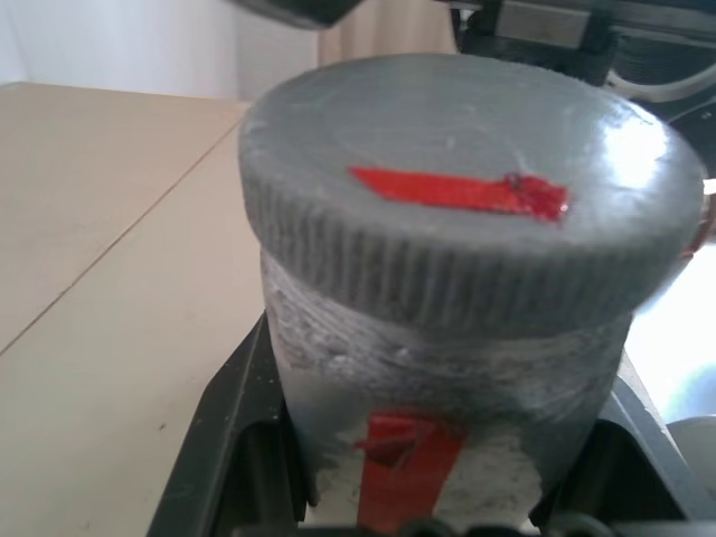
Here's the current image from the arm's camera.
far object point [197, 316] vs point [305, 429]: point [197, 316]
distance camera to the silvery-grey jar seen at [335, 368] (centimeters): 5.7
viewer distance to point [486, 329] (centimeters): 5.2
